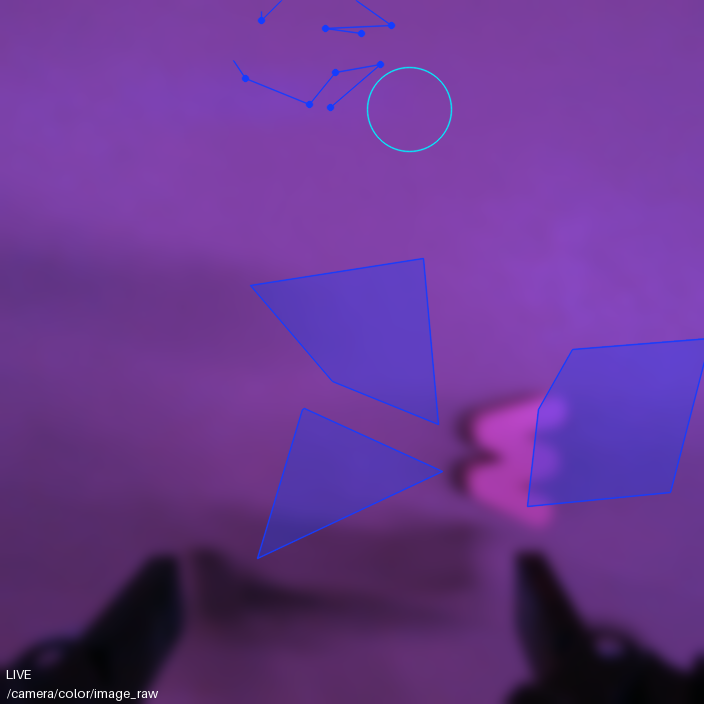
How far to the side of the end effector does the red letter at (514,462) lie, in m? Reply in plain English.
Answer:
0.046 metres to the right to line up with the red letter at (514,462).
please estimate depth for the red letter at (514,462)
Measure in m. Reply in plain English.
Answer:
The depth is 0.155 metres.
